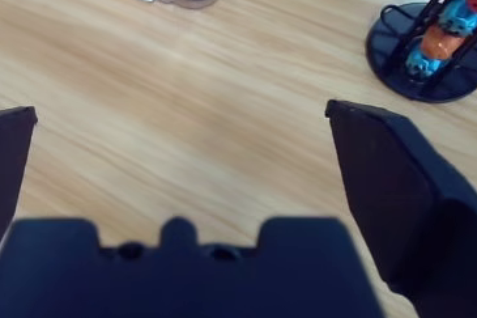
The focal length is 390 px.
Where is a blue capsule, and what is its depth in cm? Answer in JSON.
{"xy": [458, 20], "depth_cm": 28.1}
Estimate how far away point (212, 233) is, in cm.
34.8
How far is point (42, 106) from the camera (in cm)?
41.1
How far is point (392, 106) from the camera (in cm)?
37.1
